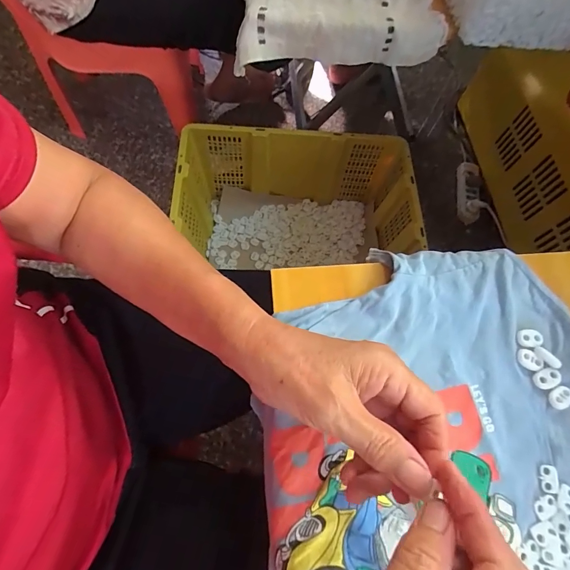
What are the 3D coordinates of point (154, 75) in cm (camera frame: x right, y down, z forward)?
(-27.3, -44.9, 75.4)

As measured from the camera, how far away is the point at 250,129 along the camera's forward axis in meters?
0.73

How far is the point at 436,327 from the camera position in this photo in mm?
317

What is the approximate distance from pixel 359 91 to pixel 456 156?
35.9 centimetres

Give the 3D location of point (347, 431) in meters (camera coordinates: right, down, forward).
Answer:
(0.034, 0.077, 0.202)

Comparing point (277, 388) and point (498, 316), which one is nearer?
point (277, 388)

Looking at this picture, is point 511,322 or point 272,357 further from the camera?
point 511,322

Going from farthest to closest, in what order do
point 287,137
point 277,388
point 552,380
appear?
point 287,137
point 552,380
point 277,388

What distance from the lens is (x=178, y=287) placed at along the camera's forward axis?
0.27m

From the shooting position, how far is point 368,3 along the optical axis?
516 mm

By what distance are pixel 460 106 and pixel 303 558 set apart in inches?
49.03

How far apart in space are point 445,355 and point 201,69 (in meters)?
1.13

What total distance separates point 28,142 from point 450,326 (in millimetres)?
352

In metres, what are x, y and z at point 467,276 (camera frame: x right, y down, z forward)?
(0.172, -0.010, 0.332)

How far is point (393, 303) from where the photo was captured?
31.5cm

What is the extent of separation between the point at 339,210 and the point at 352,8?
0.48 meters

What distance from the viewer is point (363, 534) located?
0.870 feet

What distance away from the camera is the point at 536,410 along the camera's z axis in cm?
30.0

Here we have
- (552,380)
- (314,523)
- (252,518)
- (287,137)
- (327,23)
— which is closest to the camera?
(314,523)

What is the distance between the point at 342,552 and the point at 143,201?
0.30 meters

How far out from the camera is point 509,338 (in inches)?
12.45

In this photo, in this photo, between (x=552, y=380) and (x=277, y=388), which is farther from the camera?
(x=552, y=380)

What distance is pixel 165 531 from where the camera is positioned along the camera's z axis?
43.6 cm
